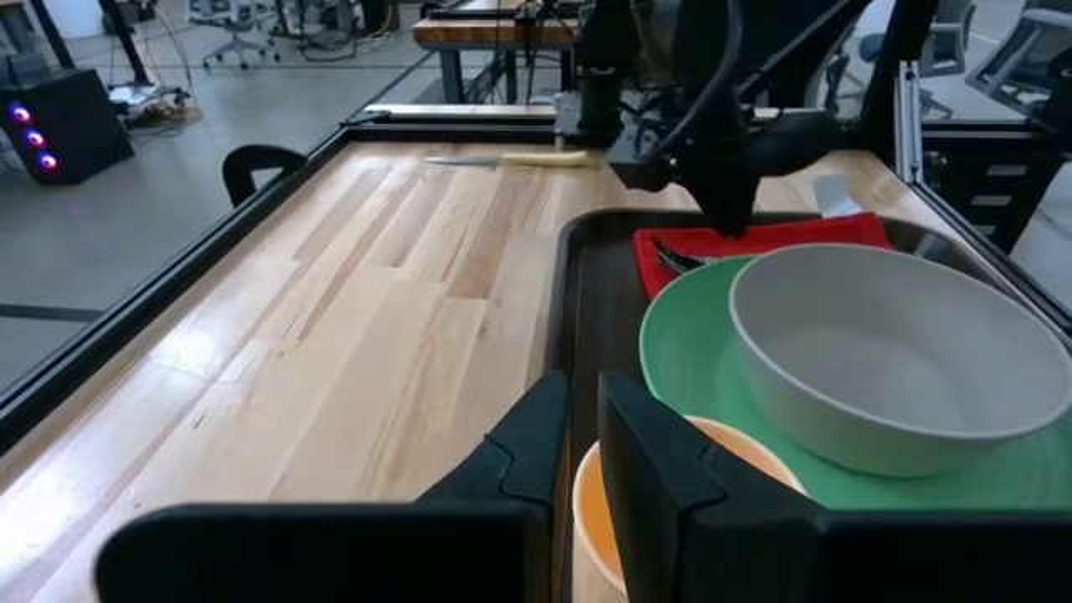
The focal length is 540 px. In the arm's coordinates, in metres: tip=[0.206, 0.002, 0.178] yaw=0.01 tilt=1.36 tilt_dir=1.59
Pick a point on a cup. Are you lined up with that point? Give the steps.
Cup: at (597, 563)
Going straight down, the gripper lands: below the image
Error right in the image ≈ 0.008 m
Error up in the image ≈ 0.028 m
Image right, in the arm's axes = (cos(yaw), sin(yaw)) = (cos(0.01), sin(0.01)) = (1.000, 0.010)
Image up, in the arm's axes = (-sin(yaw), cos(yaw)) = (-0.010, 1.000)
Move = error right * image right + error up * image up = 0.008 * (1.000, 0.010) + 0.028 * (-0.010, 1.000) = (0.008, 0.028) m
New position = tip + move = (0.206, 0.002) + (0.008, 0.028) = (0.214, 0.030) m
Distance to move = sqrt(0.008^2 + 0.028^2) = 0.029 m
Lined up (within 0.02 m)? 0.029 >= 0.02, so no
